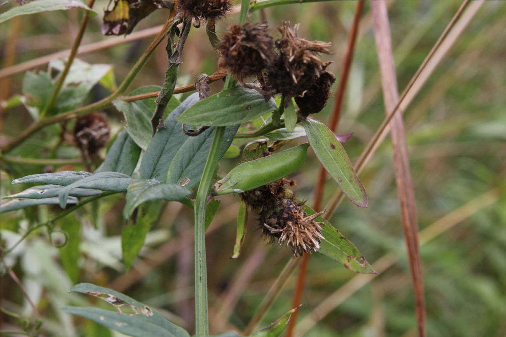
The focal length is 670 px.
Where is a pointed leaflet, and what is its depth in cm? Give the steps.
Location: (228, 109)
Endpoints: (177, 119), (273, 100)
Size in pixels = √((273 − 177)² + (119 − 100)²) = 98 px
Real size ≈ 3.1 cm
Distance from the camera = focal length × real size / size in pixels = 670 × 3.1 / 98 = 21.2 cm
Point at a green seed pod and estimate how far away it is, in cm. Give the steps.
Location: (260, 171)
Endpoints: (211, 192), (307, 149)
Size in pixels = √((307 − 211)² + (192 − 149)²) = 105 px
Real size ≈ 3.3 cm
Distance from the camera = focal length × real size / size in pixels = 670 × 3.3 / 105 = 21.1 cm
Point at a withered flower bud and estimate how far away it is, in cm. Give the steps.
Location: (295, 65)
Endpoints: (281, 94), (305, 39)
Size in pixels = √((305 − 281)² + (94 − 39)²) = 60 px
Real size ≈ 1.8 cm
Distance from the camera = focal length × real size / size in pixels = 670 × 1.8 / 60 = 20.1 cm
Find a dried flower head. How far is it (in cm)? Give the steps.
Location: (285, 217)
Endpoints: (256, 189), (316, 248)
Size in pixels = √((316 − 256)² + (248 − 189)²) = 84 px
Real size ≈ 2.9 cm
Distance from the camera = focal length × real size / size in pixels = 670 × 2.9 / 84 = 23.1 cm
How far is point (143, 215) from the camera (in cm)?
28.7
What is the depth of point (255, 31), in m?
0.204
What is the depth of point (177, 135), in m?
0.241
